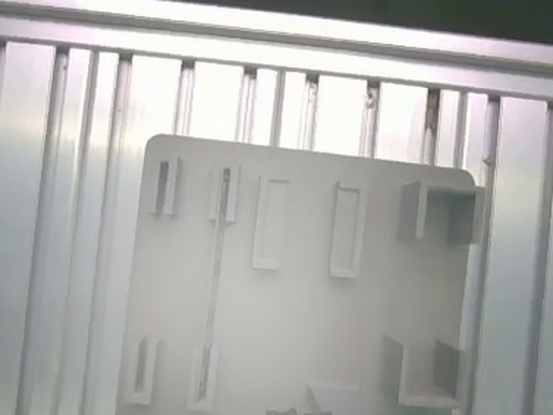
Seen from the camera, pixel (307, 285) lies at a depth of 14.1 inches.
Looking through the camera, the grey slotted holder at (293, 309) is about 14.1 inches away.
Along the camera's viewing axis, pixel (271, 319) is 14.0 inches out.
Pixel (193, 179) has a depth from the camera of 14.1 inches.
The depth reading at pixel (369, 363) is 14.1 inches.
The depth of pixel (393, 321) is 14.2 inches.
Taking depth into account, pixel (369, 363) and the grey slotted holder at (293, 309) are 2.2 inches apart.
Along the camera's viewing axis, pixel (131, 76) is 14.5 inches out.
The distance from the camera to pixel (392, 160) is 14.4 inches.
